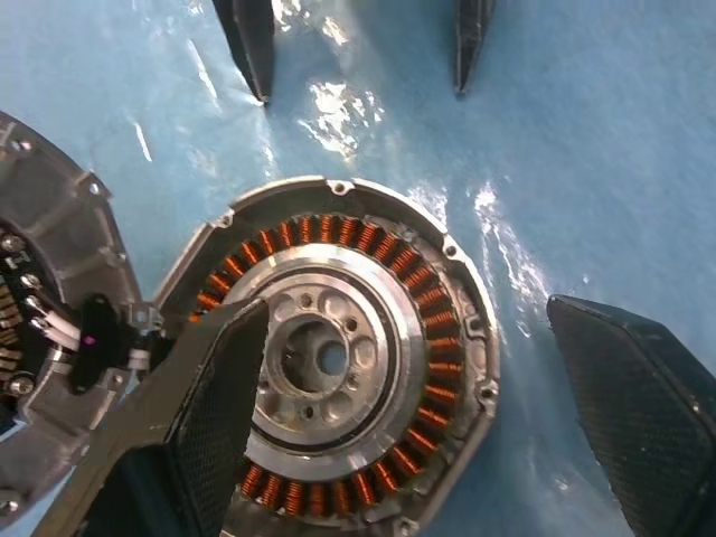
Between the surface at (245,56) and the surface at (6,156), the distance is 0.087 meters.
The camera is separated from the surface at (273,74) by 0.173 meters.
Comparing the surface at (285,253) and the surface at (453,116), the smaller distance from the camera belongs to the surface at (285,253).
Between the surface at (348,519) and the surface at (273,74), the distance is 0.157 meters.
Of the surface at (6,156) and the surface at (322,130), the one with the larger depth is the surface at (322,130).
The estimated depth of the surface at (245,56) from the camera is 0.154 meters.
